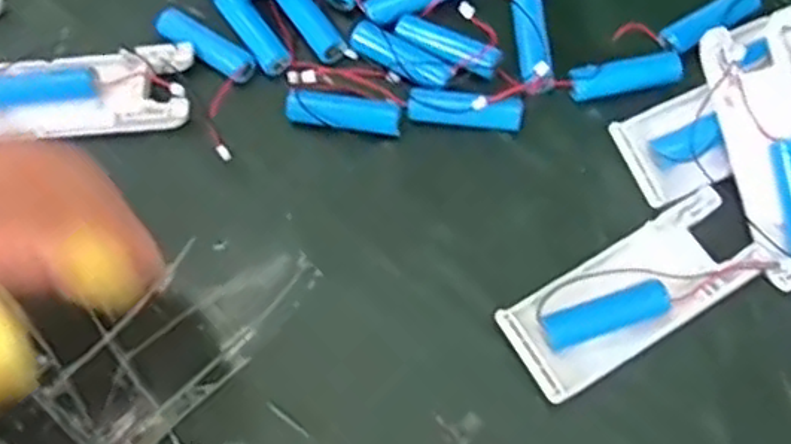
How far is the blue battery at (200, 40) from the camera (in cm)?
38.2
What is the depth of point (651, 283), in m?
0.320
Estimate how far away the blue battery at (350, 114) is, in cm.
36.7
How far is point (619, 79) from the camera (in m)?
0.366
